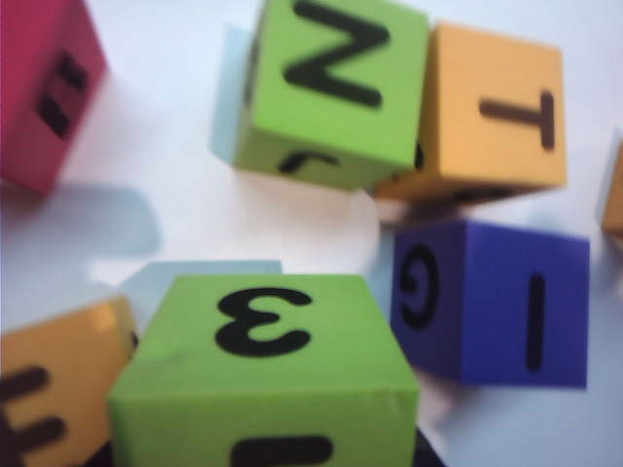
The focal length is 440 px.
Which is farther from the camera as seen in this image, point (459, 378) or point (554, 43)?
point (554, 43)

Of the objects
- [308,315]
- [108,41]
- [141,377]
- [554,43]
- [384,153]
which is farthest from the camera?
[554,43]

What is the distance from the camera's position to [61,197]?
15.0 centimetres

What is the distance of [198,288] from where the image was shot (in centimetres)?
10.8

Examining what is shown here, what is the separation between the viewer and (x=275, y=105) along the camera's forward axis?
12.3cm

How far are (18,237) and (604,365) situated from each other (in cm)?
25.6

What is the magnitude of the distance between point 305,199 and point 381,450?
0.12 metres

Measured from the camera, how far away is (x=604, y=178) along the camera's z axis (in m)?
0.23

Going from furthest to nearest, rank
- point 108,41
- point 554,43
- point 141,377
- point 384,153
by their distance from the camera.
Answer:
point 554,43 > point 108,41 > point 384,153 > point 141,377

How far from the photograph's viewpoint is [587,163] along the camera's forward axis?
22.5cm

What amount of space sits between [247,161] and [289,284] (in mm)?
62

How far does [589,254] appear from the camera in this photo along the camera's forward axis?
0.15 meters

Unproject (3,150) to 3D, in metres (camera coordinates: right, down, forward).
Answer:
(-0.076, -0.020, 0.106)

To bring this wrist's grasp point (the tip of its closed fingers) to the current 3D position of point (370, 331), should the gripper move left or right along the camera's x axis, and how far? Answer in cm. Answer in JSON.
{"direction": "right", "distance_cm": 2.0}

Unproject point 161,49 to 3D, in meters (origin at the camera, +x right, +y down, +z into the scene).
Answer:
(-0.059, -0.069, 0.164)

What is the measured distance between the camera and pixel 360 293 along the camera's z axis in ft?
0.36

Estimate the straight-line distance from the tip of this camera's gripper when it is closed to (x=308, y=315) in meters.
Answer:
0.02

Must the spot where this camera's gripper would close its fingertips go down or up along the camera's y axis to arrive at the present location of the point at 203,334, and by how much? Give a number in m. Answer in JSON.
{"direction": "up", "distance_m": 0.018}

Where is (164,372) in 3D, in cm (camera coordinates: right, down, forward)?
(-2.6, 2.3, 7.4)

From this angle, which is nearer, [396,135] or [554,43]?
[396,135]

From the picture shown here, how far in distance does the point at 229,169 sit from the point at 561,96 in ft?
0.40

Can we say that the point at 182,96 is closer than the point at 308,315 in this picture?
No

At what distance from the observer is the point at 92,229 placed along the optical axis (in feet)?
0.50

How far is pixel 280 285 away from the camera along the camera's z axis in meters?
0.11

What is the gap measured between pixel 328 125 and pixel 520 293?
0.08 metres

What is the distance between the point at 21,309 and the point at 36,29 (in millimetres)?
88

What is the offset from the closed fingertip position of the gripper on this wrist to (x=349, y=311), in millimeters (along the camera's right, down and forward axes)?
(16, -21, 4)
